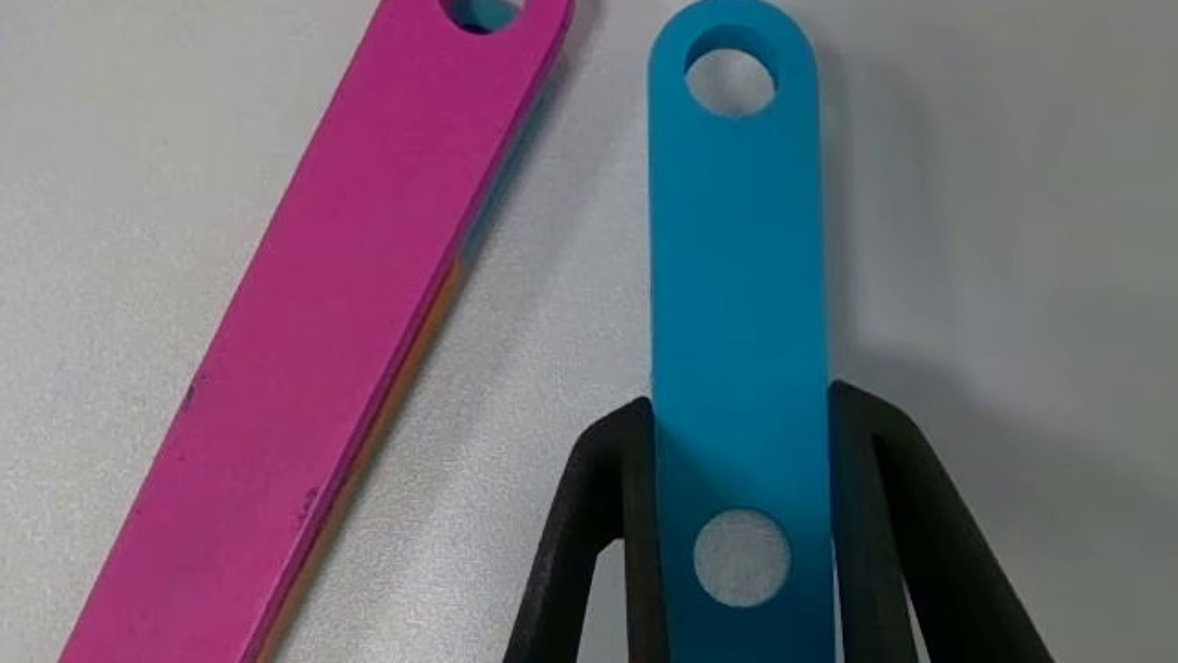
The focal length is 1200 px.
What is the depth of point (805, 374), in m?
0.13
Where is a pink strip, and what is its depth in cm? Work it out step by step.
Pixel: (440, 85)
Endpoints: (190, 385), (353, 464)
Span in the image = √((353 - 190)² + (464 - 385)²) = 181 px
Actual span ≈ 2.1 cm
Depth = focal length × actual span / span in the image = 1200 × 2.1 / 181 = 13.9 cm
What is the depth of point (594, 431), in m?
0.13
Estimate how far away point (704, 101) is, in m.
0.14
